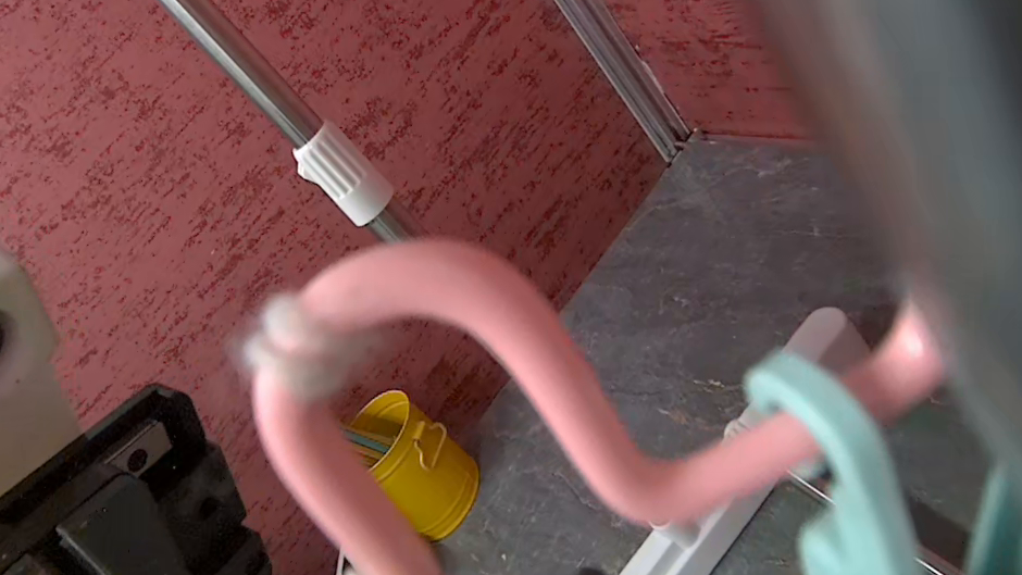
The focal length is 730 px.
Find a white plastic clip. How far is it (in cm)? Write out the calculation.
Position in the image: (333, 164)
Edges: (308, 140), (380, 212)
Span in pixels = sqrt((380 - 308)^2 + (212 - 140)^2) = 102 px
Actual span ≈ 5.0 cm
Depth = focal length * actual span / span in pixels = 730 * 5.0 / 102 = 35.8 cm
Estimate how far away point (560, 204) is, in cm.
93.0
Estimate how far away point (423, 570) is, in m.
0.07
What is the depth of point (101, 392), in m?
0.71
